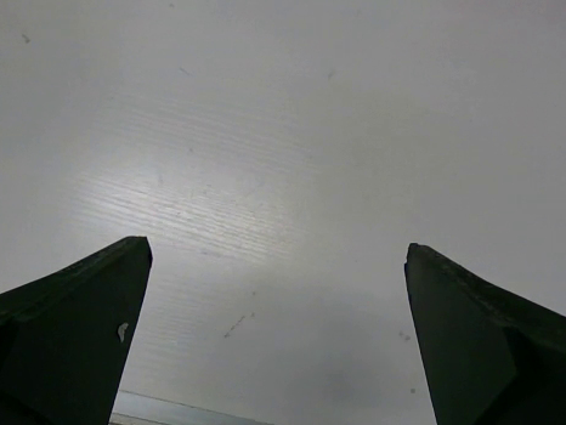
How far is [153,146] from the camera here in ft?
1.21

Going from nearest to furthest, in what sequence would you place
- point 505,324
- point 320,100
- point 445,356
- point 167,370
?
point 505,324, point 445,356, point 167,370, point 320,100

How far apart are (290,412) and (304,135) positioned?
8.18 inches

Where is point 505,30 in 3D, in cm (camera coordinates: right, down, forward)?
(18.8, -15.3, 39.1)

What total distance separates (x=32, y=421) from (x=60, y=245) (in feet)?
0.96

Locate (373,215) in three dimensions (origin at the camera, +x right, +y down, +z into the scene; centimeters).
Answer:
(7.0, 0.2, 36.9)

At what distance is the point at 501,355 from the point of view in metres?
0.08

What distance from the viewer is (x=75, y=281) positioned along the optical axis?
10.7 cm

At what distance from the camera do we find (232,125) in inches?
14.67

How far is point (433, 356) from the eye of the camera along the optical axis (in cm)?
12.0

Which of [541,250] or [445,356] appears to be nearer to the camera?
[445,356]

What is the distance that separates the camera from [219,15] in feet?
1.25

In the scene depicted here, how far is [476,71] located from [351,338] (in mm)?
239

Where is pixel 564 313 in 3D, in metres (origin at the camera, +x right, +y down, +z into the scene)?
(0.219, 0.079, 0.366)

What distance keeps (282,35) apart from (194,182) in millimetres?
139

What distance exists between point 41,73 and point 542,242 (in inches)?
16.35

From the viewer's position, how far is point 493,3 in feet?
1.29

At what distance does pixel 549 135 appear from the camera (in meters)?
0.38

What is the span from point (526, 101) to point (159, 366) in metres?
0.36

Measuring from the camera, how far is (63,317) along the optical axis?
0.10m

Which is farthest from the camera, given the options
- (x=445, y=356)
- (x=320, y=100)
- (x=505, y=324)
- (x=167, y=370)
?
(x=320, y=100)

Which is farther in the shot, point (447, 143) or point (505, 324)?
point (447, 143)

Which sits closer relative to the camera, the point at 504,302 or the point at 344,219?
the point at 504,302
